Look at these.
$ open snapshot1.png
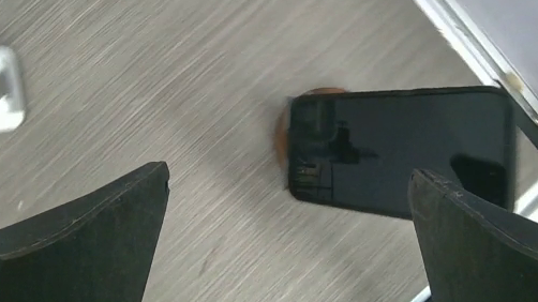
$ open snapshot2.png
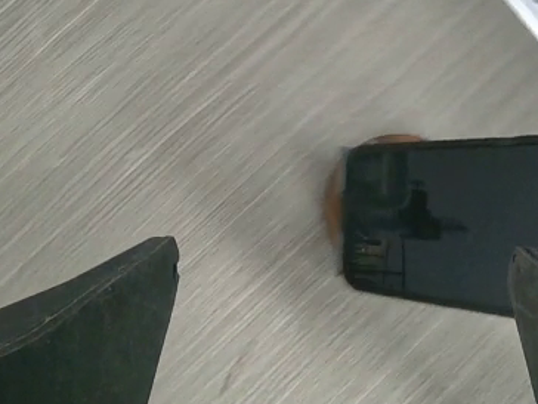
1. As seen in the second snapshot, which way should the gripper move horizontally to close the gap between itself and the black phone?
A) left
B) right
B
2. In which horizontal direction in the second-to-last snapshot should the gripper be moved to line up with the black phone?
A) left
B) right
B
